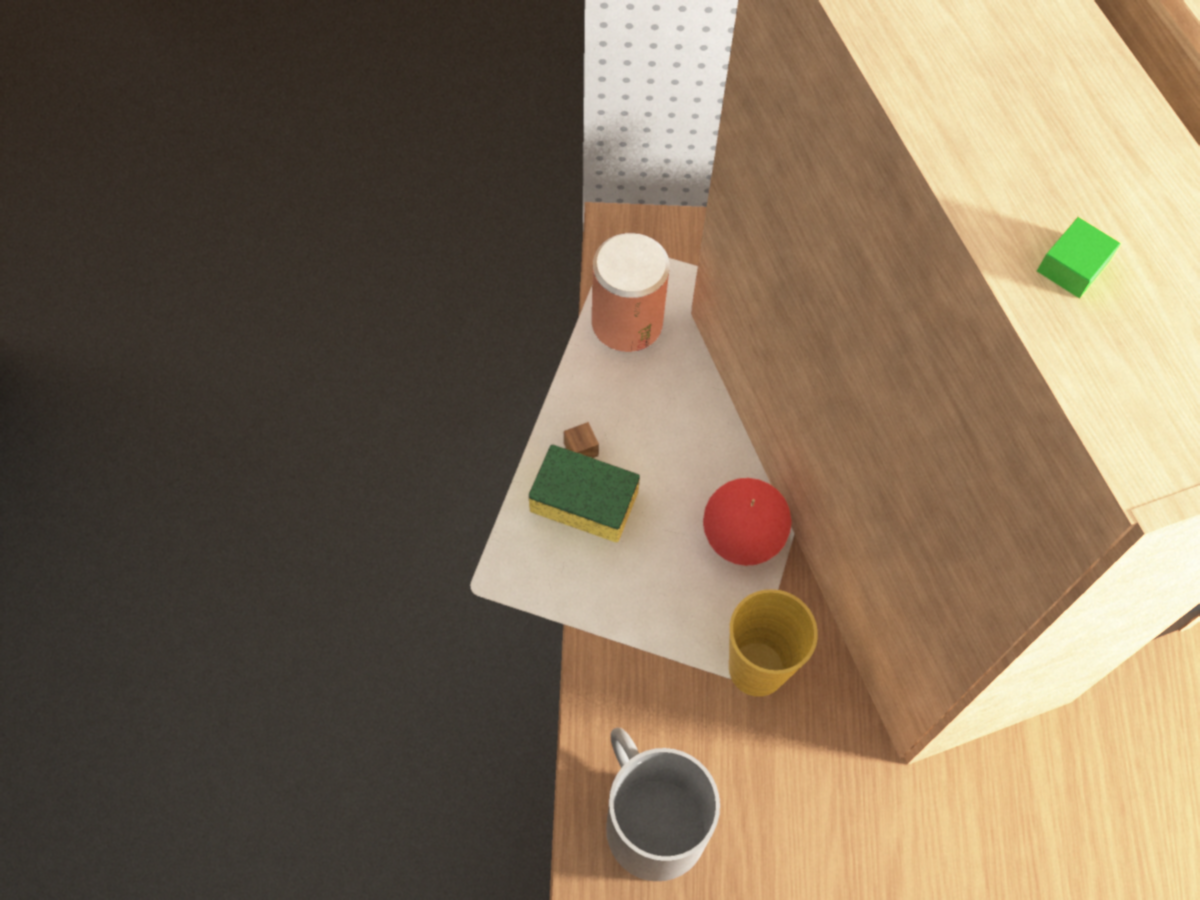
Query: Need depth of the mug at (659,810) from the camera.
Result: Looks like 1.107 m.
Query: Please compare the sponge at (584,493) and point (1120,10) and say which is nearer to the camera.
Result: Point (1120,10) is the nearer one.
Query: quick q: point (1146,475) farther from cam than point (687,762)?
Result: no
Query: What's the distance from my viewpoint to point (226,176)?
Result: The camera is 2.307 m from point (226,176).
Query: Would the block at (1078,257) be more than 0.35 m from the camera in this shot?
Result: yes
